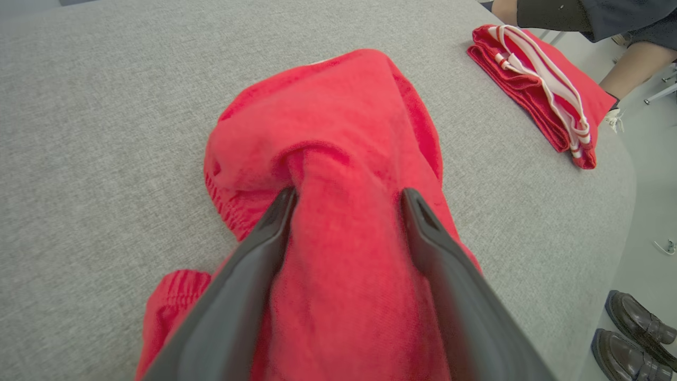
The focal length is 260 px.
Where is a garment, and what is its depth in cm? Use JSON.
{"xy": [567, 103], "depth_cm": 25.6}
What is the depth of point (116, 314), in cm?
10.7
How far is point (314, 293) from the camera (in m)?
0.073
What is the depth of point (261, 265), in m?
0.074
